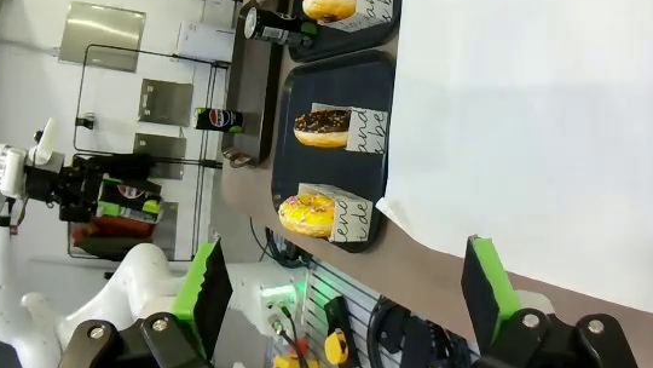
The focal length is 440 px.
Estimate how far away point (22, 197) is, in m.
0.59
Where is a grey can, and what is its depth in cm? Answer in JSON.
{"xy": [273, 30], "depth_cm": 68.3}
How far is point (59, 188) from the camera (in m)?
0.61
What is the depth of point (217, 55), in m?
3.85
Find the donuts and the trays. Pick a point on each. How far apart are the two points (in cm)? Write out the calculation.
Donuts: pixel (310, 214), depth: about 55.0 cm
Trays: pixel (322, 172), depth: about 66.5 cm
Difference in the image plane: about 4.4 cm
Depth difference = 66.5 - 55.0 = 11.5 cm
Straight-line distance = sqrt(difference in the image plane^2 + depth difference^2) = sqrt(4.4^2 + 11.5^2) = 12.3 cm
